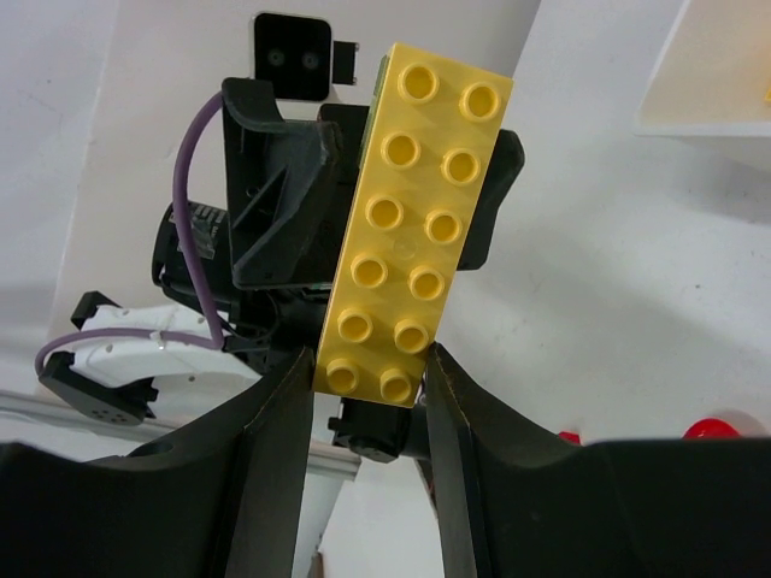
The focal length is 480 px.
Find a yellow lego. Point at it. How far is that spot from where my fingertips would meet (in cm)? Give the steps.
Where the fingertips would meet: pixel (371, 354), depth: about 14.9 cm
Yellow lego: pixel (437, 108), depth: about 12.0 cm
Ahead = object depth - fingertip depth = 12.0 - 14.9 = -2.9 cm
Right of the fingertips: about 1.8 cm
Down from the fingertips: about -6.6 cm
Total distance = sqrt(ahead^2 + right^2 + down^2) = sqrt((-2.9)^2 + 1.8^2 + (-6.6)^2) = 7.4 cm
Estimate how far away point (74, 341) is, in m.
0.409
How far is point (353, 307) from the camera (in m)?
0.133
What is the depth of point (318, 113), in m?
0.249
